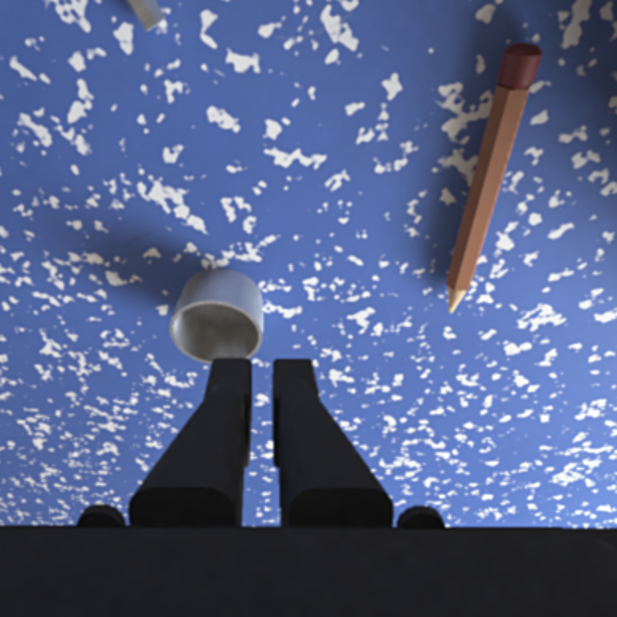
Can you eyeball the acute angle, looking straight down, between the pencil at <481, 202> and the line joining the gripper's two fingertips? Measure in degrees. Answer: 87
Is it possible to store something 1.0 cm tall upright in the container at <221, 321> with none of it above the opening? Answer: Yes.
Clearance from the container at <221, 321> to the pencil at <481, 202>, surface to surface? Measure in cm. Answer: 6.3
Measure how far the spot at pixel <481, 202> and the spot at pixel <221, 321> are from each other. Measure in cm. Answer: 9.7
